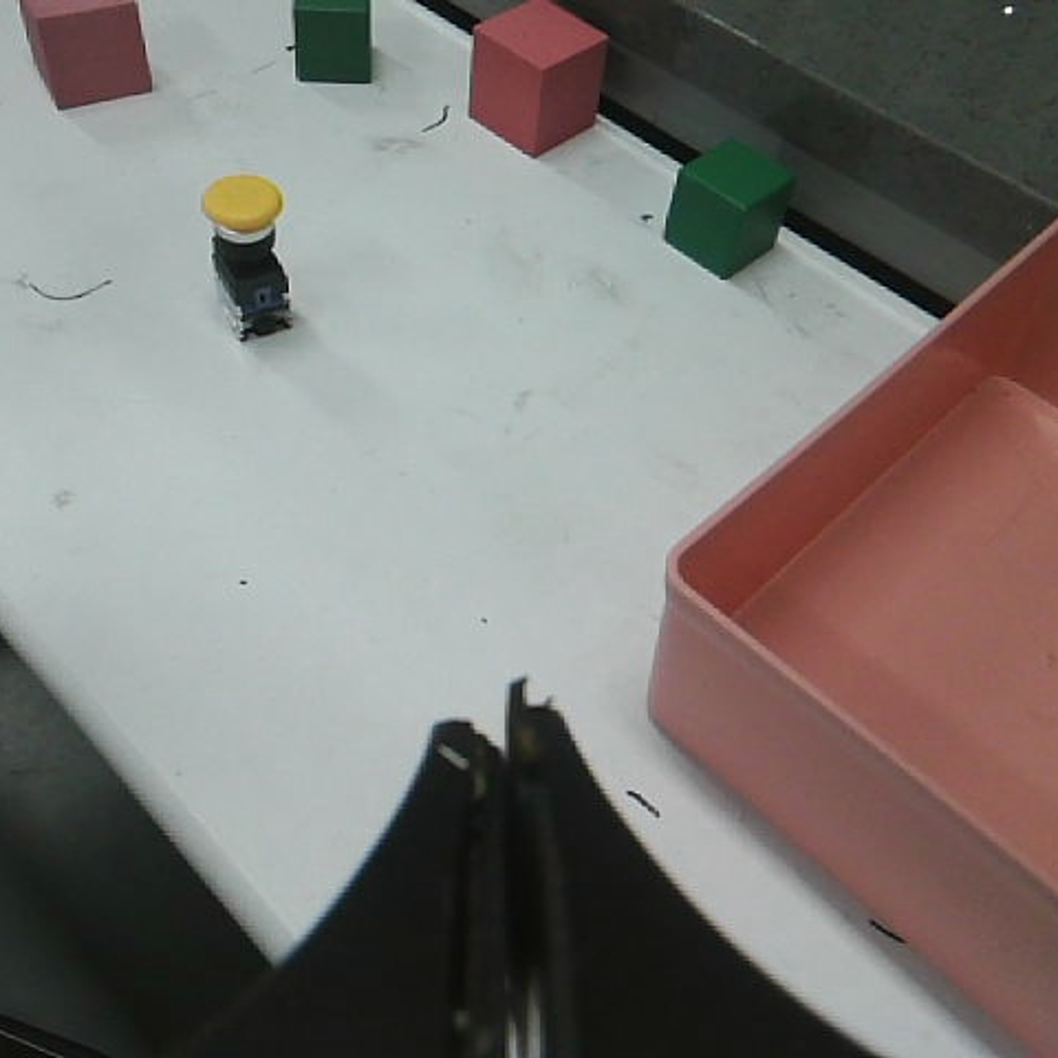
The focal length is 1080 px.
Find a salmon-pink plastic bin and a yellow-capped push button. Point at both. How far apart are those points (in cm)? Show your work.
Salmon-pink plastic bin: pixel (924, 638), depth ~ 47.8 cm
Yellow-capped push button: pixel (239, 203), depth ~ 51.6 cm
Offset across the image ~ 36.8 cm
Depth offset = 51.6 - 47.8 = 3.8 cm
Total distance = sqrt(offset across the image**2 + depth offset**2) = sqrt(36.8**2 + 3.8**2) = 37.0 cm
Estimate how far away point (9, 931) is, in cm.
109.8
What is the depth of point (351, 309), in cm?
58.9
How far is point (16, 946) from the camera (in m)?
1.09
